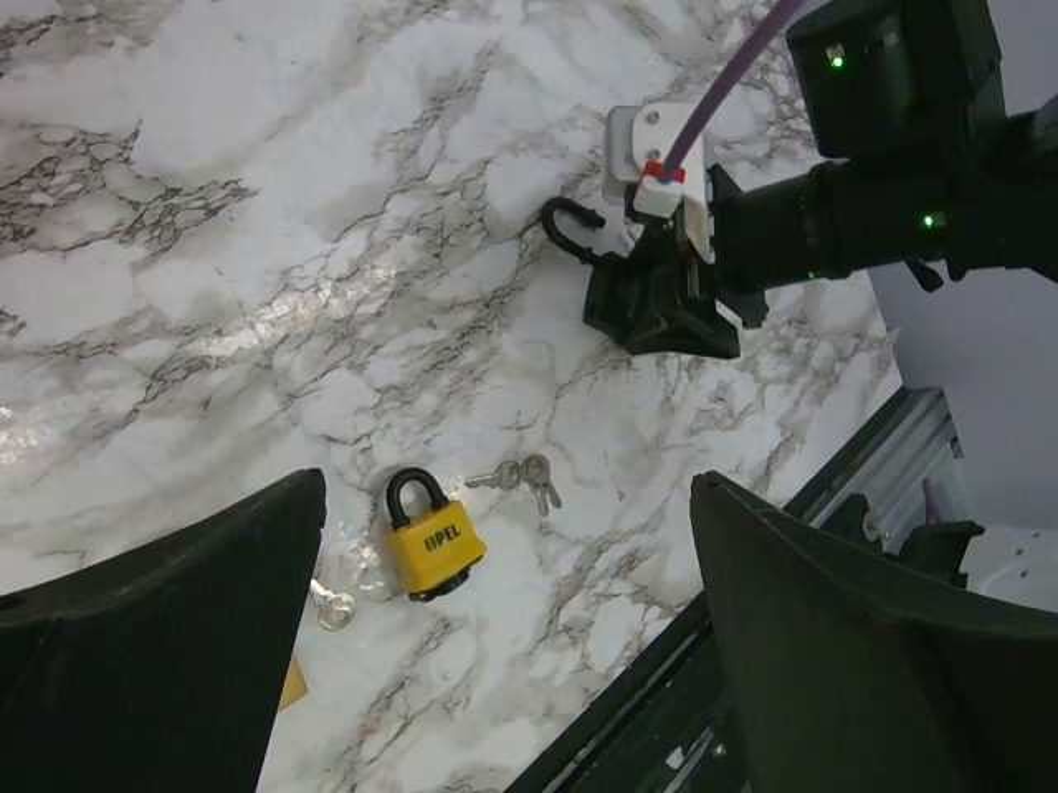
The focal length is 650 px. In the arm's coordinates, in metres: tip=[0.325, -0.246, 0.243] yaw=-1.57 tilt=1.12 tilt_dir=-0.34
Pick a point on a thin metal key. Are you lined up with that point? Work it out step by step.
Thin metal key: at (534, 466)
Where the gripper would land, going straight down: (273, 489)
Offset right in the picture ≈ 0.161 m
Offset up in the picture ≈ 0.015 m
Picture right, in the arm's axes = (cos(yaw), sin(yaw)) = (cos(-1.57), sin(-1.57)) = (0.001, -1.000)
Picture up, in the arm's axes = (-sin(yaw), cos(yaw)) = (1.000, 0.001)
Move = offset right × picture right + offset up × picture up = 0.161 × (0.001, -1.000) + 0.015 × (1.000, 0.001) = (0.015, -0.161) m
Goal = tip + move = (0.325, -0.246) + (0.015, -0.161) = (0.340, -0.407) m
Length of the move = √(0.015² + (-0.161)²) = 0.162 m
Lined up (within 0.02 m)? 0.162 ≥ 0.02, so no
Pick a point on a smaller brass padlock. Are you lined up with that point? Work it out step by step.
Smaller brass padlock: at (435, 546)
Where the gripper would land, going straight down: (273, 489)
Offset right in the picture ≈ 0.080 m
Offset up in the picture ≈ -0.031 m
Picture right, in the arm's axes = (cos(yaw), sin(yaw)) = (cos(-1.57), sin(-1.57)) = (0.001, -1.000)
Picture up, in the arm's axes = (-sin(yaw), cos(yaw)) = (1.000, 0.001)
Move = offset right × picture right + offset up × picture up = 0.080 × (0.001, -1.000) + (-0.031) × (1.000, 0.001) = (-0.031, -0.080) m
Goal = tip + move = (0.325, -0.246) + (-0.031, -0.080) = (0.294, -0.326) m
Length of the move = √((-0.031)² + (-0.080)²) = 0.086 m
Lined up (within 0.02 m)? 0.086 ≥ 0.02, so no
